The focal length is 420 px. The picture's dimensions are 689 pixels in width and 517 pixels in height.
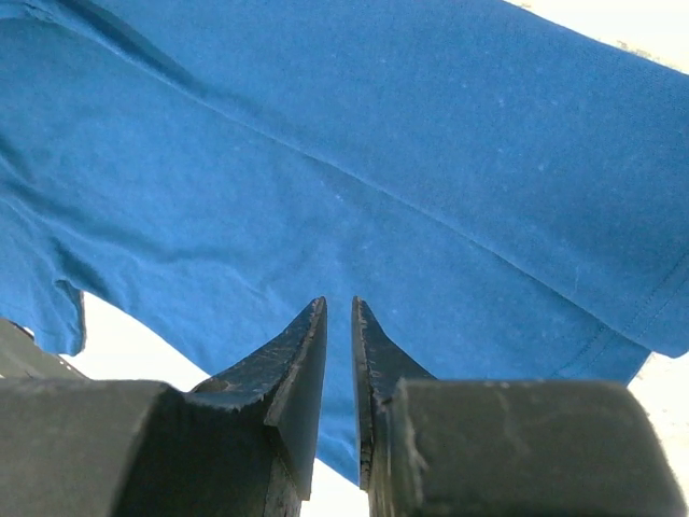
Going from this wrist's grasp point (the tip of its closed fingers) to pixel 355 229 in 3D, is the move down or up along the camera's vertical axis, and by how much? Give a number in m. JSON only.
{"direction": "up", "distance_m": 0.034}

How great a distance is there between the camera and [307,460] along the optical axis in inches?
3.92

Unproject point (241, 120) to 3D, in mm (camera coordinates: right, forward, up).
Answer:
(-63, 240, 78)

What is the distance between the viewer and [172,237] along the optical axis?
0.309 metres

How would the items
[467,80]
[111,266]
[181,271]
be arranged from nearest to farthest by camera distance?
[467,80] → [181,271] → [111,266]

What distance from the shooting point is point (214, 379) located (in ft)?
0.265

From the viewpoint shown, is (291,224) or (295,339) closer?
(295,339)

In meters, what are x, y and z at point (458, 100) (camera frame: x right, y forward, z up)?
(0.048, 0.192, 0.071)

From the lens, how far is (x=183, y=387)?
391 mm

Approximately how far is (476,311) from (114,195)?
27.1cm

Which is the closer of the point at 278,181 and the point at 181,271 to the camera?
the point at 278,181

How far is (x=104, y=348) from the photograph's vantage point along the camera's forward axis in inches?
16.62

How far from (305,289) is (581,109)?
7.19 inches

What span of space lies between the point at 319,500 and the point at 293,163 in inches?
11.91

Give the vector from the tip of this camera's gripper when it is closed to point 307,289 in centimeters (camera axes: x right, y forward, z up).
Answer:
(-2.5, 12.7, -0.3)

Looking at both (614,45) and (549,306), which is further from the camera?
(549,306)

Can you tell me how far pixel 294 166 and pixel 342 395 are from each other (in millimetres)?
166

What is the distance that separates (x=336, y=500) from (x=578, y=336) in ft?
0.858

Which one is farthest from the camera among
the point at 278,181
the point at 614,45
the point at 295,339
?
the point at 278,181

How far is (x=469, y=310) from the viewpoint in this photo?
0.236 meters

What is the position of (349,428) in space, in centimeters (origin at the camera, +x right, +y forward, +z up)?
(-0.3, 31.5, -12.8)

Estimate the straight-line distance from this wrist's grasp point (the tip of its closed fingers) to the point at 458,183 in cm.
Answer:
9.8

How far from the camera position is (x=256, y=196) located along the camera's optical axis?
263mm

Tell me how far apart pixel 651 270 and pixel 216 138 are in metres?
0.241

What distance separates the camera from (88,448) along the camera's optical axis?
3.1 centimetres

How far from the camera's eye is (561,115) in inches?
7.02

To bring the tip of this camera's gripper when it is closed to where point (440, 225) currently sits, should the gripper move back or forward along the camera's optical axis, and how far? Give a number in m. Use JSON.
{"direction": "forward", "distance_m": 0.073}
